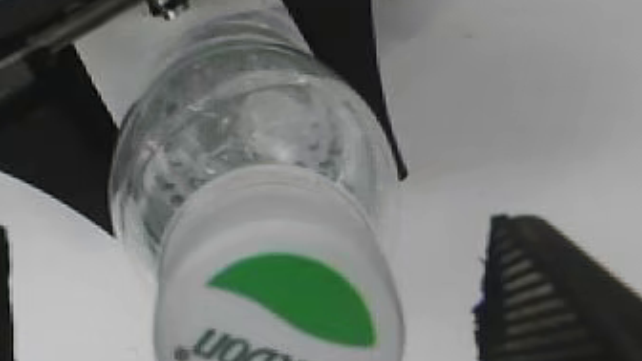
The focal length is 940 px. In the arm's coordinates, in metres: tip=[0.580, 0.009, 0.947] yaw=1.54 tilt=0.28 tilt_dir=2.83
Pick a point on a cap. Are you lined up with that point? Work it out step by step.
Cap: at (278, 337)
Where the gripper would land: (253, 291)
Gap right in the image ≈ 0.002 m
Gap up in the image ≈ 0.000 m
Image right, in the arm's axes = (cos(yaw), sin(yaw)) = (cos(1.54), sin(1.54)) = (0.031, 1.000)
Image up, in the arm's axes = (-sin(yaw), cos(yaw)) = (-1.000, 0.031)
Move = gap right × image right + gap up × image up = 0.002 × (0.031, 1.000) + 0.000 × (-1.000, 0.031) = (0.000, 0.002) m
Goal = tip + move = (0.580, 0.009) + (0.000, 0.002) = (0.580, 0.011) m
Distance to move = √(0.000² + 0.002²) = 0.002 m
Lined up (within 0.02 m)? 0.002 < 0.02, so yes
